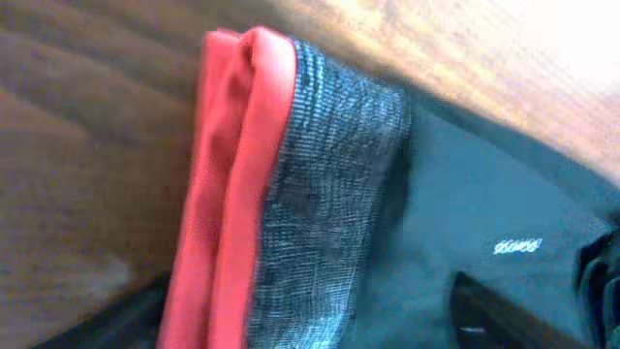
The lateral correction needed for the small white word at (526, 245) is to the right.
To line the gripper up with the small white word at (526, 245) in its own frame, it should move 0.132m to the right and 0.051m down.
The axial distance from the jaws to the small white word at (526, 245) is 0.083m.
